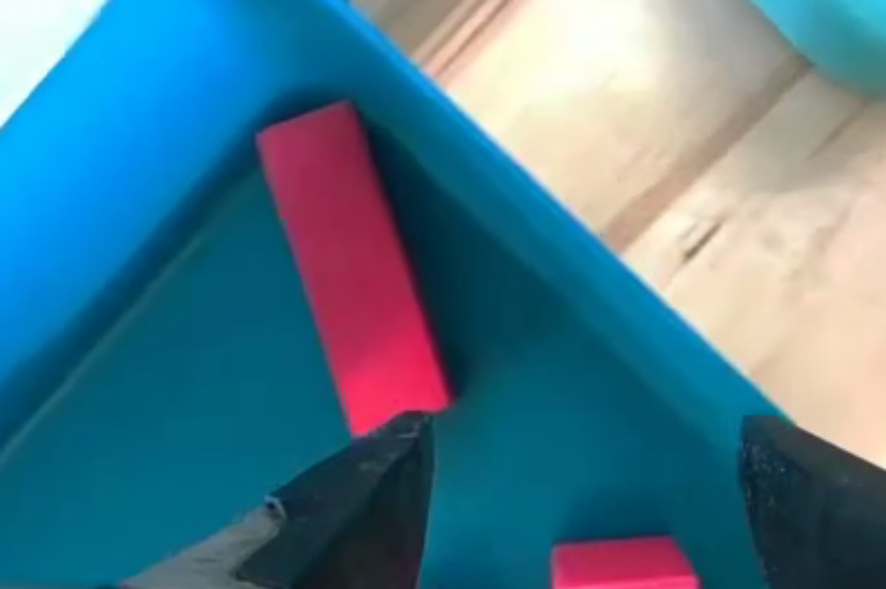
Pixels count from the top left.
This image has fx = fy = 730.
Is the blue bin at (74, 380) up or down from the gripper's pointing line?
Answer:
down
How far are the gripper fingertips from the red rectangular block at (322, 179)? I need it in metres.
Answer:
0.096
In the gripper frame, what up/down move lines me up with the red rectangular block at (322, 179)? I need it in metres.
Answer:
0.030 up
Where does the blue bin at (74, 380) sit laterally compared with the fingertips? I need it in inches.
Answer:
5.1 left
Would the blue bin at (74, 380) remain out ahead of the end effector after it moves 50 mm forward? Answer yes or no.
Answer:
Yes
